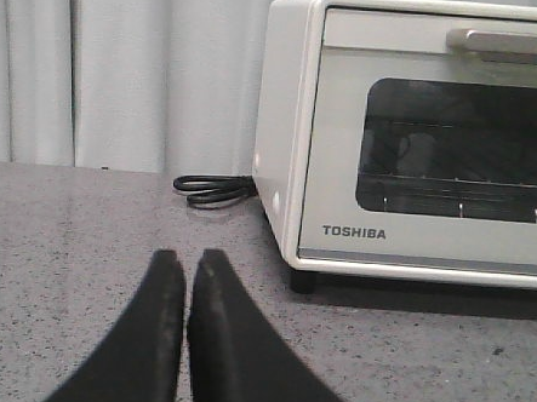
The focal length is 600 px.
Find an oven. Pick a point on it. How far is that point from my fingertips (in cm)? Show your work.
Where the fingertips would meet: pixel (188, 293), depth ~ 11.6 cm
Oven: pixel (432, 219), depth ~ 38.9 cm
Forward = object depth - fingertip depth = 38.9 - 11.6 = 27.3 cm
Right of the fingertips ~ 15.6 cm
Down from the fingertips ~ 2.9 cm
Total distance = sqrt(forward**2 + right**2 + down**2) = sqrt(27.3**2 + 15.6**2 + 2.9**2) = 31.6 cm
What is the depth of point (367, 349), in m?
0.356
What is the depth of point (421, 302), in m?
0.421
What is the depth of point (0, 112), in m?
0.692
